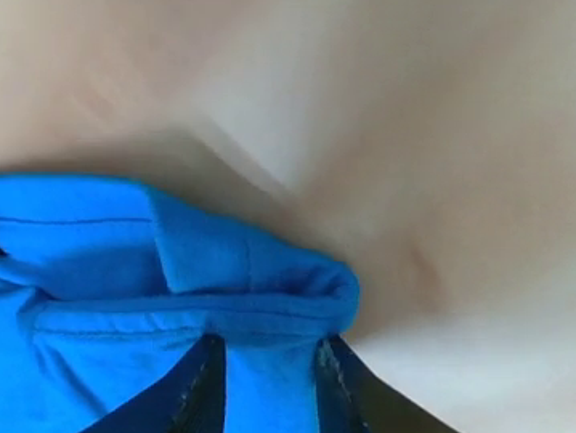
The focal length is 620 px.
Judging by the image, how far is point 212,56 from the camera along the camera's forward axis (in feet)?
0.390

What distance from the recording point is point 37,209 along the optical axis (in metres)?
0.146

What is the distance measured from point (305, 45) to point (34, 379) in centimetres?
12.7

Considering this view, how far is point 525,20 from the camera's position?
0.320ft

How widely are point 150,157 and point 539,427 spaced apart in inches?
4.14

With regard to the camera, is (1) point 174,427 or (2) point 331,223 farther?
(2) point 331,223

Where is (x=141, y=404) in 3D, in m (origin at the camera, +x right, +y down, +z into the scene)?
(-0.023, 0.030, 0.095)

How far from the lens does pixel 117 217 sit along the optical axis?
0.141 meters

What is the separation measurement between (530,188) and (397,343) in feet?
0.155

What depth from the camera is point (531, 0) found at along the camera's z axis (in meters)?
0.096

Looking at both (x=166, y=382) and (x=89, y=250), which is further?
(x=89, y=250)

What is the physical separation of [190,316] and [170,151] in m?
0.037

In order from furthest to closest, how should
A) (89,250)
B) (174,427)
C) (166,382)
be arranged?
(89,250) > (166,382) > (174,427)

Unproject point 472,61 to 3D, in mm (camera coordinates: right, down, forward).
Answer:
(30, -25, 103)

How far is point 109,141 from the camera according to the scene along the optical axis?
0.451ft

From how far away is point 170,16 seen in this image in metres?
0.117

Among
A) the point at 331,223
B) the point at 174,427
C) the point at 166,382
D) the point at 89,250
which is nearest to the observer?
the point at 174,427

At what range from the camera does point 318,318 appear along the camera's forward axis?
0.135m

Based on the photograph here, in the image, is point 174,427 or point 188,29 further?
point 188,29

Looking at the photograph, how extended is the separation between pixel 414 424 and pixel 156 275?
78 mm

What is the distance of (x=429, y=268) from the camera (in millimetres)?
125

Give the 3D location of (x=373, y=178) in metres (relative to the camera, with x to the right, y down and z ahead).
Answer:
(0.016, -0.007, 0.120)

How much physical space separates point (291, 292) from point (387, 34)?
0.057 m
